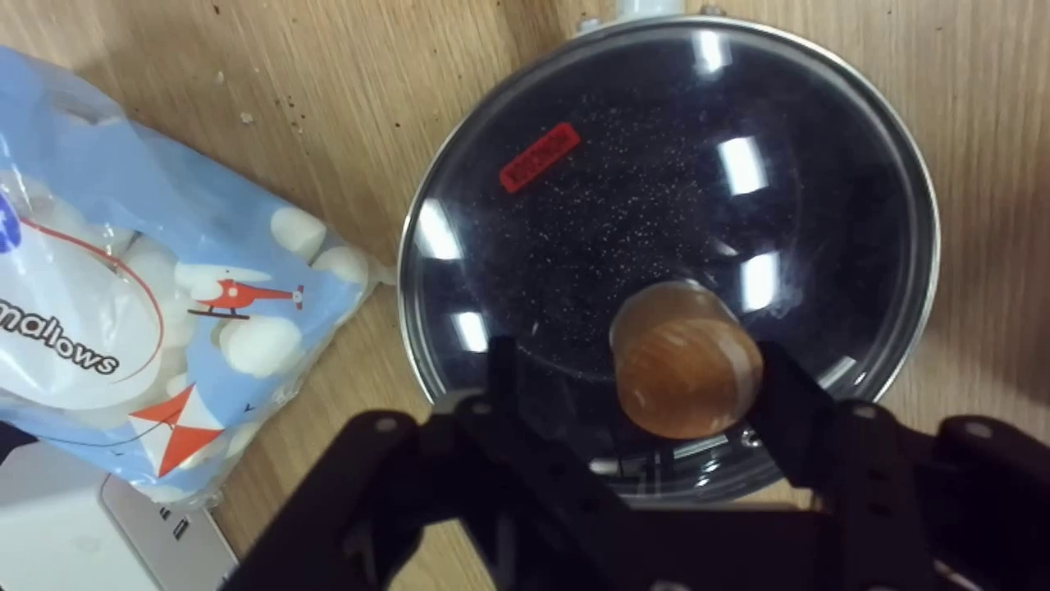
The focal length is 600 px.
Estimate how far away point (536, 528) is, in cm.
9.1
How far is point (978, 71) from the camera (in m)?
0.24
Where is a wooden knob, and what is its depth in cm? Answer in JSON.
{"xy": [688, 373], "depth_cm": 14.0}
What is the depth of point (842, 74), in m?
0.16
